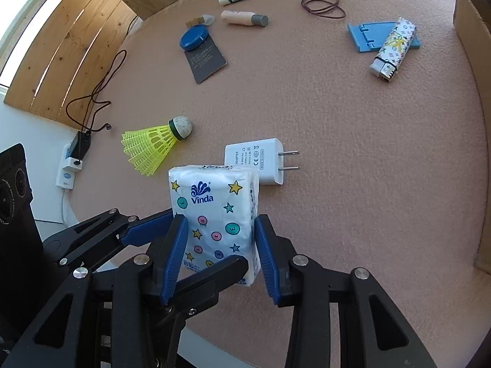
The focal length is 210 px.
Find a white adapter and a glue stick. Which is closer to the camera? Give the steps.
White adapter: at (265, 154), depth ≈ 16.1 cm
Glue stick: at (242, 18), depth ≈ 22.3 cm
Compare the depths: 16.1 < 22.3
Closer: white adapter
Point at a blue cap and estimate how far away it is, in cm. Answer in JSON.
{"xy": [197, 33], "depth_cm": 27.2}
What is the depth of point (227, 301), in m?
0.171
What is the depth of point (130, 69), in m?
0.411
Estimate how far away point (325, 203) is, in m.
0.146
